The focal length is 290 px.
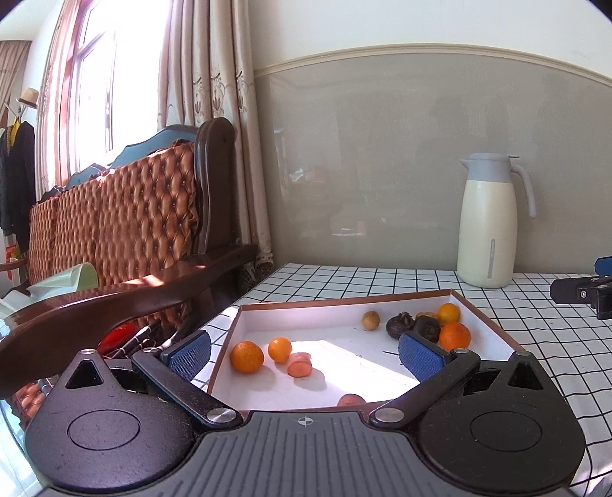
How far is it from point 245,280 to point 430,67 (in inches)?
29.46

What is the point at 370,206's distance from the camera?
689mm

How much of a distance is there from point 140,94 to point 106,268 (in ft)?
2.719

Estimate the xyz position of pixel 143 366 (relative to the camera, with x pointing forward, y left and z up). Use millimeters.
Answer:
(78, 53, -33)

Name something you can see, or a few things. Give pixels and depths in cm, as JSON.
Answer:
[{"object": "small tan fruit", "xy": [371, 319], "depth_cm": 40.1}, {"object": "cream thermos jug", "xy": [491, 221], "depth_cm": 47.0}]

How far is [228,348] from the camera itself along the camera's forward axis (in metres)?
0.323

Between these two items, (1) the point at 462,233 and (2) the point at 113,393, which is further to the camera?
(1) the point at 462,233

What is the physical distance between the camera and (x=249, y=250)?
71.8 cm

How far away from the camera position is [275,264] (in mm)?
826

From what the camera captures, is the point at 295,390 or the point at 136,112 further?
the point at 136,112

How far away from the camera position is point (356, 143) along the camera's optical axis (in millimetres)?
656

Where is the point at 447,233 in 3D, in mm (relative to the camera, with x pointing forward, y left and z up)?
(636, -344, 77)

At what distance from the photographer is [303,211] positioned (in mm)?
756

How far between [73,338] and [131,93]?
1.279 metres

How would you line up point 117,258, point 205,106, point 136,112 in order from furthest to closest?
1. point 136,112
2. point 117,258
3. point 205,106

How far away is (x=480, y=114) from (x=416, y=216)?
0.312m

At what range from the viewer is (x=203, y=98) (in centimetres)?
66.7

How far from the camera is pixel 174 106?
2.281 feet
